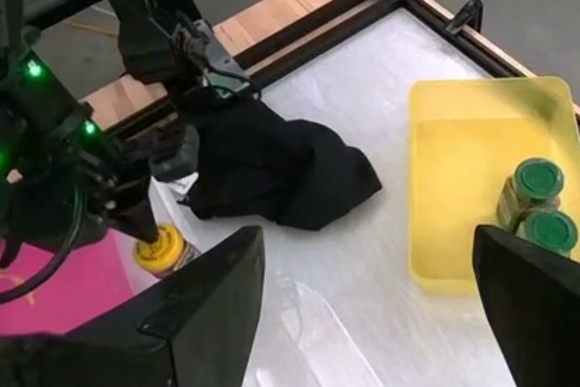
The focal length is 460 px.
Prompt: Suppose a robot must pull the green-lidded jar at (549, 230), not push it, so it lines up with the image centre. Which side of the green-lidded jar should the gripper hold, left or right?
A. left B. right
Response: A

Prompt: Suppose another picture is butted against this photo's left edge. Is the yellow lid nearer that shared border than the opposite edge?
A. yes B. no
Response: A

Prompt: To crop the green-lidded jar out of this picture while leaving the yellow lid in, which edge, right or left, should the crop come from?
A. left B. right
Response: B

